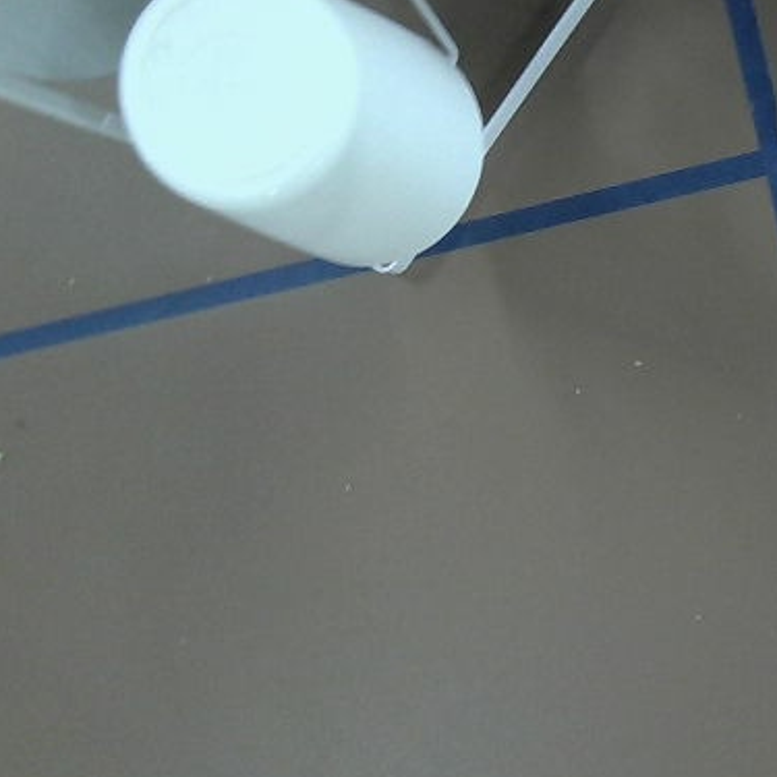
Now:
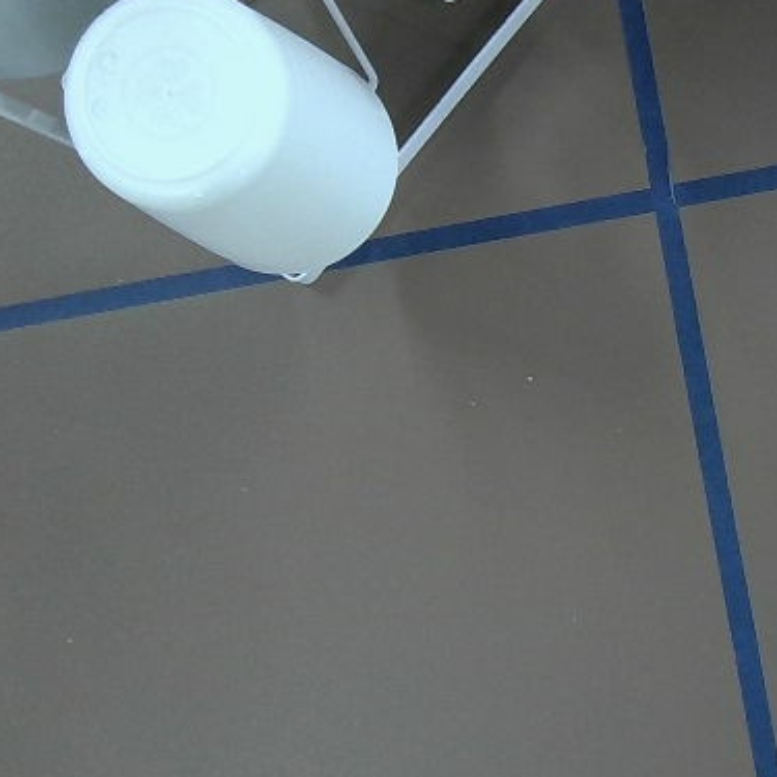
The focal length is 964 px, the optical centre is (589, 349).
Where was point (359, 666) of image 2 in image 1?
[473, 673]
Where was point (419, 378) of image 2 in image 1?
[519, 370]
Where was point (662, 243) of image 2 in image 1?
[775, 210]
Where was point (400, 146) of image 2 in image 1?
[485, 122]
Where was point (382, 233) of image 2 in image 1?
[471, 216]
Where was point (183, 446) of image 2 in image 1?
[281, 451]
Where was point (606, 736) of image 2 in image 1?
[737, 745]
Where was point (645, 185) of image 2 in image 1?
[753, 147]
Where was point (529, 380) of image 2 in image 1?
[636, 366]
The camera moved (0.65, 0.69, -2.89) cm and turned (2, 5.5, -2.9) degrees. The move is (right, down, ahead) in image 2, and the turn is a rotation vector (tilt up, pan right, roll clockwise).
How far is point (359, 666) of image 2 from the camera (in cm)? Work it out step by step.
Match in image 1: (473, 673)
Lens distortion: small
With the camera's turn undone = (473, 673) rotated by (-2, -5.5, 2.9) degrees = (358, 708)
Shift in y = 708 - 666 = 42 px
Pixels from centre = 708 - 349 = 359 px
Depth = (focal length * move down - pixels from centre * move ahead) / shift = (964 * 0.69 - 359 * (-2.89)) / 42 = (665.16 - (-1037.51)) / 42 = 1702.67 / 42 = 40.5 cm
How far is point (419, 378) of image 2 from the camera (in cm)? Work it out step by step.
Match in image 1: (519, 370)
Lens distortion: small
With the camera's turn undone = (519, 370) rotated by (-2, -5.5, 2.9) degrees = (423, 398)
Shift in y = 398 - 378 = 20 px
Pixels from centre = 398 - 349 = 49 px
Depth = (focal length * move down - pixels from centre * move ahead) / shift = (964 * 0.69 - 49 * (-2.89)) / 20 = (665.16 - (-141.61)) / 20 = 806.77 / 20 = 40.3 cm
